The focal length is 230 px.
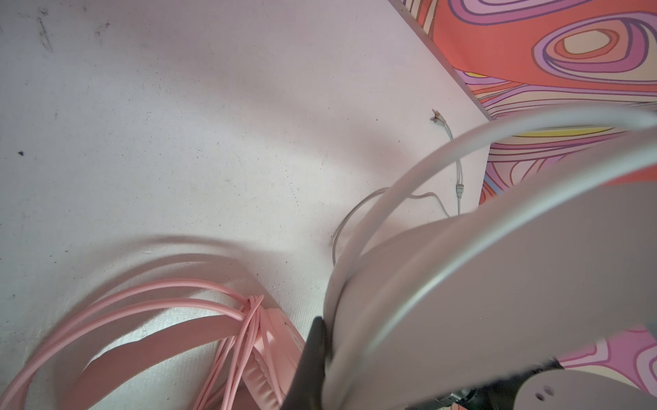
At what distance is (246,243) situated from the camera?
9.51 inches

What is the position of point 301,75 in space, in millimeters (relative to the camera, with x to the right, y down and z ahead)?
(-32, -131, 256)

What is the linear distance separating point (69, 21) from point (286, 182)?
18.7cm

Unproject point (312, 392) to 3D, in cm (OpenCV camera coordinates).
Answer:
(-0.5, 4.7, 6.0)

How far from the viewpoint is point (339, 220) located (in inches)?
12.67

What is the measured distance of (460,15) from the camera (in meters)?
0.377

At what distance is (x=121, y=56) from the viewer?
164 millimetres

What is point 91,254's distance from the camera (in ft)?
0.553

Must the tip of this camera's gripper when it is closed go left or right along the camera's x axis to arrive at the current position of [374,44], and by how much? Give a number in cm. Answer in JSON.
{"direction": "right", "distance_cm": 6.2}

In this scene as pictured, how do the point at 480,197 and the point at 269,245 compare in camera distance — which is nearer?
the point at 269,245

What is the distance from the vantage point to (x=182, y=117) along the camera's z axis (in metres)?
0.192

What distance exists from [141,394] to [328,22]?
0.396m

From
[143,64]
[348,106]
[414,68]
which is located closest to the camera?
[143,64]

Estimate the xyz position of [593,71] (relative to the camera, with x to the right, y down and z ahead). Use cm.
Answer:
(49.8, -23.1, 43.5)

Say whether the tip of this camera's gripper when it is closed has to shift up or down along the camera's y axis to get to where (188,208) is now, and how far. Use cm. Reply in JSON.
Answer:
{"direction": "up", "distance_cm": 4.5}

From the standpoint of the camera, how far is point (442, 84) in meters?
0.447

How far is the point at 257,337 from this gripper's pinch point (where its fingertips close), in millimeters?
127

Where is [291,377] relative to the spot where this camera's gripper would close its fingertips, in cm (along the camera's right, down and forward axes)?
(-3.1, 8.3, 9.3)

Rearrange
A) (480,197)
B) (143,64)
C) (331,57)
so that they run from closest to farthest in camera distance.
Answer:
1. (143,64)
2. (331,57)
3. (480,197)

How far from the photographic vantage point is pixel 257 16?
0.219 meters

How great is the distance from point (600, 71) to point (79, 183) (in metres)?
0.766

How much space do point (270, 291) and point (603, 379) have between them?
28.3 centimetres

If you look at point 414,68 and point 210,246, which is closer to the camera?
point 210,246

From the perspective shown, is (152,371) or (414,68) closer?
(152,371)

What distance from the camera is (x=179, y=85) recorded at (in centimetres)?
18.8

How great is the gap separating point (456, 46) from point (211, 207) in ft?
1.658

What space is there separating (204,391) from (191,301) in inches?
4.67
